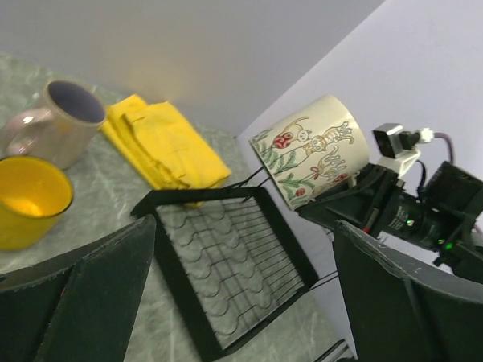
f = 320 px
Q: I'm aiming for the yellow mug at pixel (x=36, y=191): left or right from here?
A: left
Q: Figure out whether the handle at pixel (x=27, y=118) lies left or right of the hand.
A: left
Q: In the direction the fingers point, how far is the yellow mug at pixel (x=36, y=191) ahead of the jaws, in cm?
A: 17.4 cm
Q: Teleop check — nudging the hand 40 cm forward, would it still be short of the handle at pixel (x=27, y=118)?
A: no
